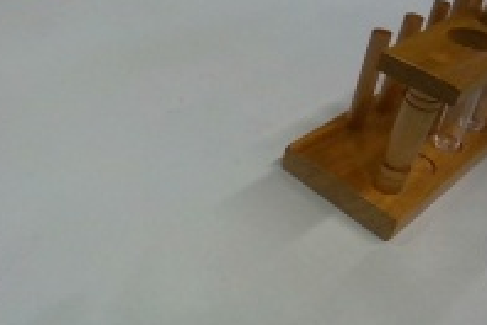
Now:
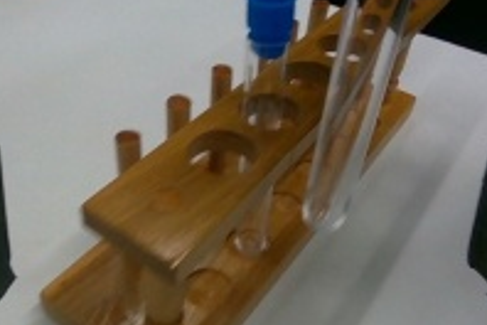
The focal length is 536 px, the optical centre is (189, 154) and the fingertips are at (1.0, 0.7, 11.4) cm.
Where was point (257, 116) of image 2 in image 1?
out of view
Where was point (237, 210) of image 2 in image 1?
out of view
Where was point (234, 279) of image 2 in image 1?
[436, 162]
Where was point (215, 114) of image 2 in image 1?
[459, 20]
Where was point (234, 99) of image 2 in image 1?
[471, 13]
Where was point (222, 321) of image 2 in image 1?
[430, 185]
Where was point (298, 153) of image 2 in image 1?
out of view
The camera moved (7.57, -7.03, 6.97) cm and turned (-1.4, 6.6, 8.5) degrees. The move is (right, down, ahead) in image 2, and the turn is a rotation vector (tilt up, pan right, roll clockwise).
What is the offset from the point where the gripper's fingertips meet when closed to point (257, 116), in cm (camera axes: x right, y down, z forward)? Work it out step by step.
In image 1: out of view, so can't triangulate
Estimated depth: about 19.0 cm
Right of the camera = (x - centre x) * depth / focal length = (257 - 189) * 19.0 / 536 = 2.4 cm
Down from the camera = (y - centre y) * depth / focal length = (116 - 154) * 19.0 / 536 = -1.3 cm
Offset = (right, down, depth) - fingertips = (2.4, -1.3, 19.0) - (1.0, 0.7, 11.4) = (1.4, -2.0, 7.6) cm
Between the fingers? no
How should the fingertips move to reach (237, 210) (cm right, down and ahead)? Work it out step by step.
In image 1: out of view, so can't triangulate
Estimated depth: about 15.6 cm
Right of the camera = (x - centre x) * depth / focal length = (237 - 189) * 15.6 / 536 = 1.4 cm
Down from the camera = (y - centre y) * depth / focal length = (210 - 154) * 15.6 / 536 = 1.6 cm
Offset = (right, down, depth) - fingertips = (1.4, 1.6, 15.6) - (1.0, 0.7, 11.4) = (0.4, 0.9, 4.2) cm
Between the fingers? no
